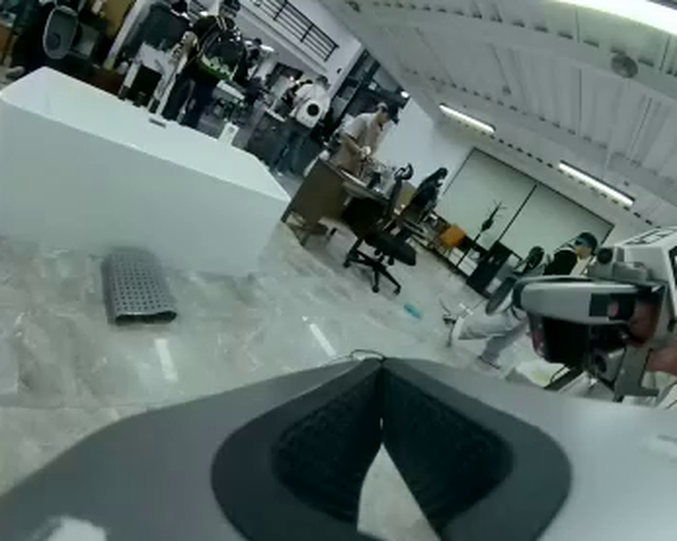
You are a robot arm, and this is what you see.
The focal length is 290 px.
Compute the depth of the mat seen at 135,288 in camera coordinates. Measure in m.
about 1.199 m
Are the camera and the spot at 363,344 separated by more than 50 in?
yes
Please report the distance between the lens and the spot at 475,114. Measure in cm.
about 394.8 cm
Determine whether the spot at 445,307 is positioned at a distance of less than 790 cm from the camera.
yes
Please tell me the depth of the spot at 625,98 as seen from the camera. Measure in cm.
about 167.3 cm
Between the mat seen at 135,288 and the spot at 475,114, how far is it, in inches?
about 190.9 in
